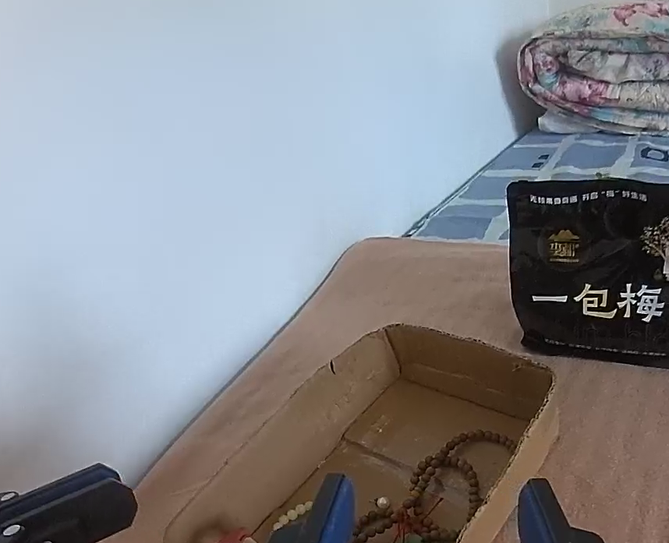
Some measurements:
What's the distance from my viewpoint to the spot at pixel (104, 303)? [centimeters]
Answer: Depth: 43 cm.
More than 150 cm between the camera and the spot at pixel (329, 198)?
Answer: no
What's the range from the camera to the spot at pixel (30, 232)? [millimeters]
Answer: Maybe 369 mm.
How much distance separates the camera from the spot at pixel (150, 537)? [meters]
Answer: About 0.36 m.
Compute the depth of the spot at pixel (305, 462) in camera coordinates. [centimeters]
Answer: That's 36 cm.
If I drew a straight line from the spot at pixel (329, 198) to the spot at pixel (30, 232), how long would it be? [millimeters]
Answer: Approximately 390 mm.
